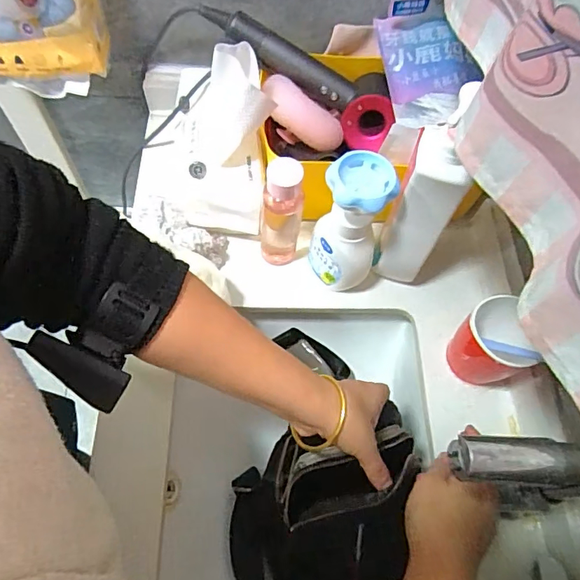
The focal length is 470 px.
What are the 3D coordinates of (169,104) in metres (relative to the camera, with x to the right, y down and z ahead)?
(-0.185, -0.284, 0.717)

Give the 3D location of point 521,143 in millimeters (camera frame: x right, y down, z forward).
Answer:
(148, -94, 299)

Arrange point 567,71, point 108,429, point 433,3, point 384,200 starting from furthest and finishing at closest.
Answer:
point 433,3, point 108,429, point 384,200, point 567,71

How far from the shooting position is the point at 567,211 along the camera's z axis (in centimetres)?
28.9

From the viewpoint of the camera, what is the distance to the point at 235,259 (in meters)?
0.622

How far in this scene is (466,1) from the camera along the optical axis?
0.399 m

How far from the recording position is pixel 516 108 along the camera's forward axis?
0.291 metres

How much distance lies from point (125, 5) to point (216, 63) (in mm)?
219

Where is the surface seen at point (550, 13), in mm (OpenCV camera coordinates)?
(137, -145, 247)

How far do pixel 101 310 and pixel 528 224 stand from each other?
290 millimetres

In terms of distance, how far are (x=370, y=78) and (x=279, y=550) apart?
2.040ft

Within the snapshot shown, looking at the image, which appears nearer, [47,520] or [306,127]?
[47,520]

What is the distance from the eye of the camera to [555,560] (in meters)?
0.457

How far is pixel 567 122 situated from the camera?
0.267 meters

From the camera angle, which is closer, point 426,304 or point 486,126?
point 486,126

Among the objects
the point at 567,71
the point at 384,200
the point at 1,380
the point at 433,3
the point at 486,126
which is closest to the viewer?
the point at 1,380

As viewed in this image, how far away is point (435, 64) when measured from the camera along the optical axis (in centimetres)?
56.9

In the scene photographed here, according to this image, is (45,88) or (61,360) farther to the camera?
(45,88)

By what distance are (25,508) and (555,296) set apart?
28.0cm

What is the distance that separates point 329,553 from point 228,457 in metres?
0.173

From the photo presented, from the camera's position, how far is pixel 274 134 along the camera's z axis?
0.630 metres

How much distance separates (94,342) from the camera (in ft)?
1.048
